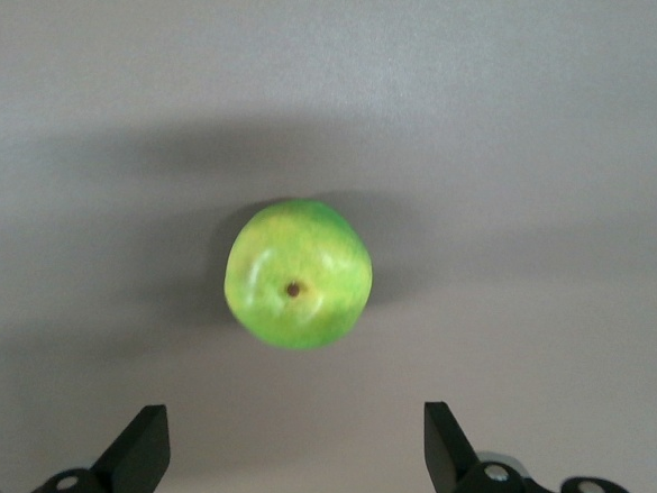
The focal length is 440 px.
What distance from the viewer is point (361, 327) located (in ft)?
0.973

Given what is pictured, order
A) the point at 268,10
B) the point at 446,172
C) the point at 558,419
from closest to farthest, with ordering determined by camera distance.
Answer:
the point at 268,10 < the point at 446,172 < the point at 558,419

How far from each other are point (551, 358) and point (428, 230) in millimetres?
138

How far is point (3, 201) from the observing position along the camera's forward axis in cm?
25.9

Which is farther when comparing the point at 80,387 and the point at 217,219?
the point at 80,387

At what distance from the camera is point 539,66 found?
25.3 cm

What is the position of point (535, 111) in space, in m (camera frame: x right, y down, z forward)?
(0.123, -0.081, 0.260)

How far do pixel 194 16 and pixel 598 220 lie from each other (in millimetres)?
275

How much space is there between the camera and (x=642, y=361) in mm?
316

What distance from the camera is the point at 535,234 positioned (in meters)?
0.283

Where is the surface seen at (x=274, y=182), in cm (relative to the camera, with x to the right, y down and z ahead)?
(-3.3, -3.9, 26.5)

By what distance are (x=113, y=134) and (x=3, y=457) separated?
25.5 cm

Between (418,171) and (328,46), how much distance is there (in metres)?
0.089

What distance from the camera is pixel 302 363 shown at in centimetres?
30.2

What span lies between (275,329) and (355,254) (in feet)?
0.190

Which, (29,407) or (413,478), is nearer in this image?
(29,407)

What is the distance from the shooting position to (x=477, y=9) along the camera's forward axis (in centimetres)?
24.2

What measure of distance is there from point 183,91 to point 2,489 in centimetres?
32.5

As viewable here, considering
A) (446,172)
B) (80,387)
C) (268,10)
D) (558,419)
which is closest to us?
(268,10)

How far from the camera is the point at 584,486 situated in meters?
0.096

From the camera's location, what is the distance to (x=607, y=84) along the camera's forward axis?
258 mm

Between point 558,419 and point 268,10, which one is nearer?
point 268,10

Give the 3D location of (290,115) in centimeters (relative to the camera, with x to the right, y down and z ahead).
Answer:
(-2.2, -7.6, 25.4)
